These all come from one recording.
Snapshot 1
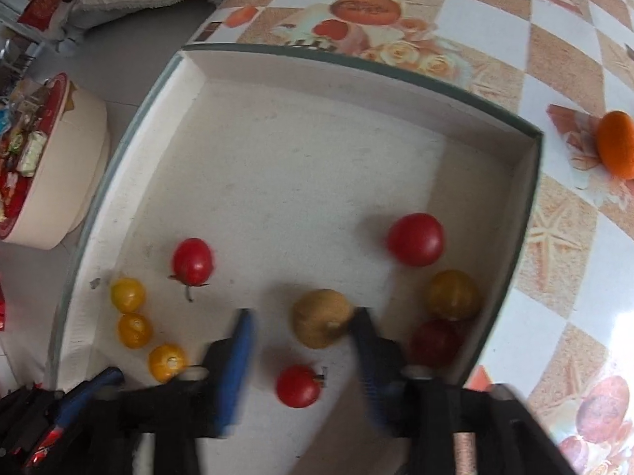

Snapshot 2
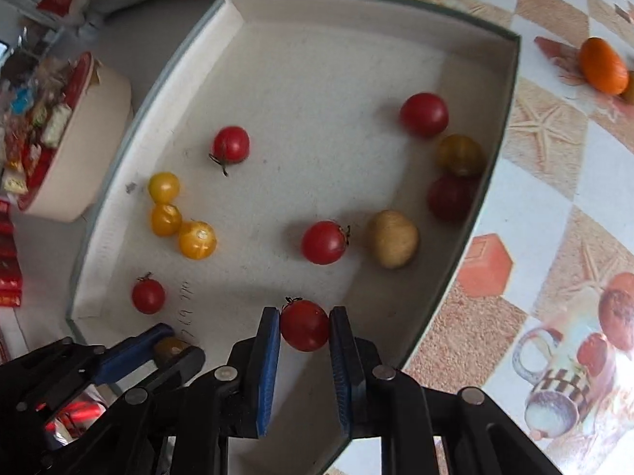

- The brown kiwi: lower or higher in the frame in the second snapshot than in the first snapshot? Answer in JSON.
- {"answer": "higher"}
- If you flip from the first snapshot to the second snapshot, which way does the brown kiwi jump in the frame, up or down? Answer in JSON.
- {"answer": "up"}
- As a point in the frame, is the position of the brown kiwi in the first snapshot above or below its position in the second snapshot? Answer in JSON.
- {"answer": "below"}
